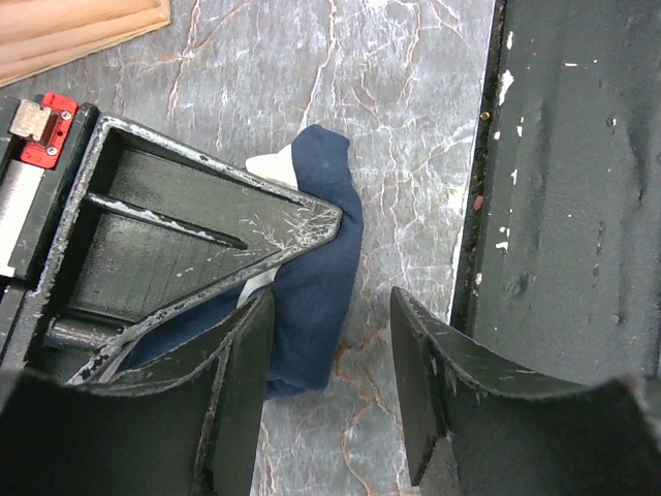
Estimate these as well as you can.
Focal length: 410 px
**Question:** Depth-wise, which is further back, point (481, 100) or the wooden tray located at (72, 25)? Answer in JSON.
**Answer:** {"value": "wooden tray located at (72, 25)"}

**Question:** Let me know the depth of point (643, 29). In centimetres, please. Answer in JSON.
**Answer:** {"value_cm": 13.6}

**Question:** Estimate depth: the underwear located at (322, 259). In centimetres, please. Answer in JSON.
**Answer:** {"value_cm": 14.9}

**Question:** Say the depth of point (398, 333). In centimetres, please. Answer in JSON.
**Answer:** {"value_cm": 13.0}

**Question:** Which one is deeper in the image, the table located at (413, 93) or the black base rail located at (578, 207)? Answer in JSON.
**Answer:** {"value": "table"}

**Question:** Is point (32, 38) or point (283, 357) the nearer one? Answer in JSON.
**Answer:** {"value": "point (283, 357)"}

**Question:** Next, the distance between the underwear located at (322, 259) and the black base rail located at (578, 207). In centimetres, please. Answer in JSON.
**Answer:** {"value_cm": 9.2}

